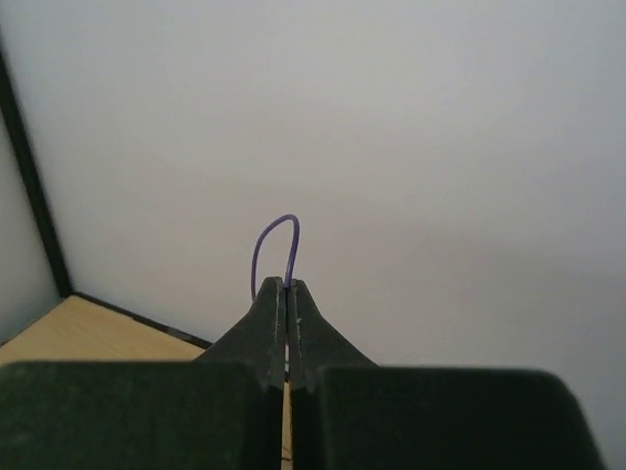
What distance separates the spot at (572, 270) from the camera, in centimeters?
55.5 cm.

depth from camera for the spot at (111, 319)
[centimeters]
Looks like 94.9 cm.

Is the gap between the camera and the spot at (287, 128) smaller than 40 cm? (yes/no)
No

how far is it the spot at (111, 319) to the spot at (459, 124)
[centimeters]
Straight line: 82.1 cm.

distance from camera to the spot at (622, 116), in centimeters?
45.4 cm from the camera.

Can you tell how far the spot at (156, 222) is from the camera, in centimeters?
80.8 cm.

